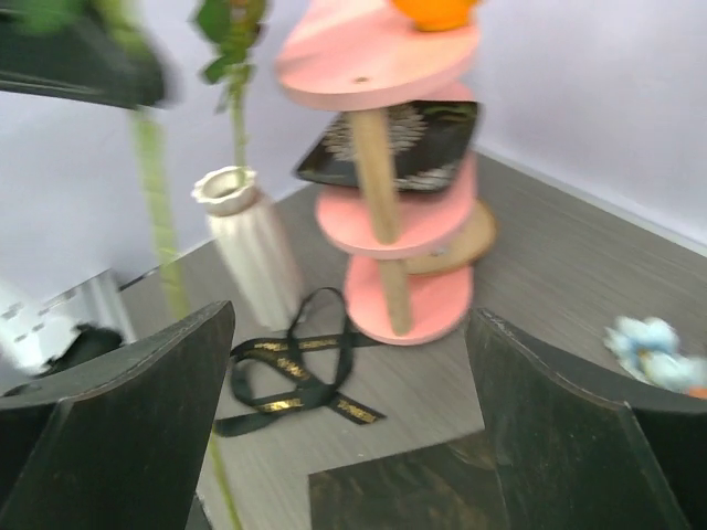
Q: Which side of the vase at [244, 221] would you tap to send it toward the middle of the picture, left or right?
A: Left.
Q: Splitting the photo down the middle, which half would be safe to throw away if the vase at [244, 221] is needed, left or right?
A: Right.
